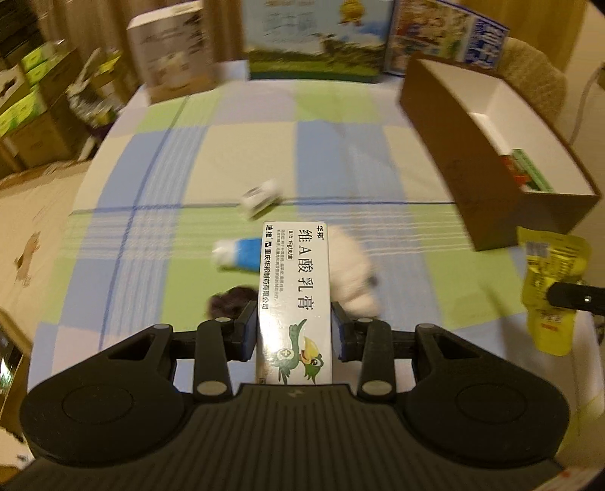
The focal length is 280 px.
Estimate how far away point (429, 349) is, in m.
0.071
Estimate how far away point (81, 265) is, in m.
0.287
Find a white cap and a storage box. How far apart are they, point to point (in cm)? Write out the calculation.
White cap: pixel (225, 249), depth: about 27.7 cm
Storage box: pixel (295, 333), depth: about 13.4 cm
Difference across the image: about 7.9 cm
Depth difference = 27.7 - 13.4 = 14.3 cm
Distance = sqrt(difference across the image^2 + depth difference^2) = sqrt(7.9^2 + 14.3^2) = 16.3 cm
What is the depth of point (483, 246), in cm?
30.2
